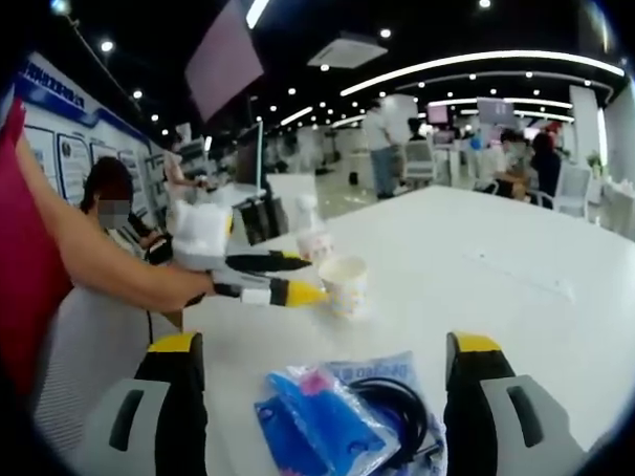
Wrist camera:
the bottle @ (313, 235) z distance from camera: 0.360 m.
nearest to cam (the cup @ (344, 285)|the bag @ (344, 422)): The bag.
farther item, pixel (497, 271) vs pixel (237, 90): Pixel (237, 90).
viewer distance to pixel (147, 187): 3.397 m.
